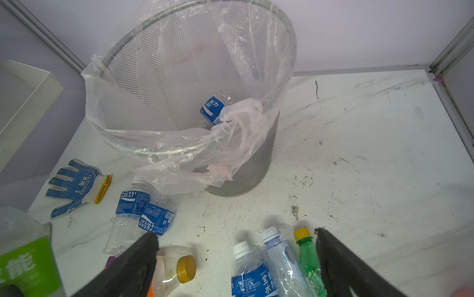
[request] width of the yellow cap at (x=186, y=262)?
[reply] Around 3.8 centimeters.
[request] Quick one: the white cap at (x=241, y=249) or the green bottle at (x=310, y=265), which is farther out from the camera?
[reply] The white cap.
